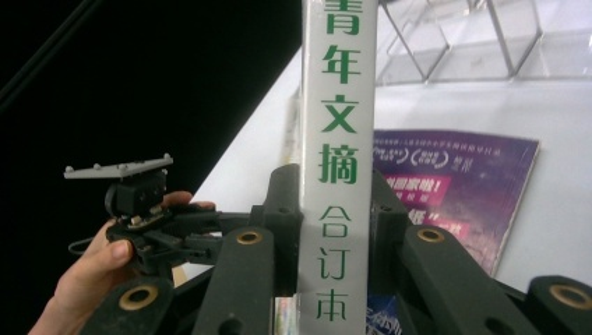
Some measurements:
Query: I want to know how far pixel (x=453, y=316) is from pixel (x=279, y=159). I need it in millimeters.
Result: 370
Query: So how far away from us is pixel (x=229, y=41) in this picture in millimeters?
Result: 1311
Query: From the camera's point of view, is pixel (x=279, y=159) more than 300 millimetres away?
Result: yep
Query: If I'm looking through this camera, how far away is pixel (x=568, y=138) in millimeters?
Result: 193
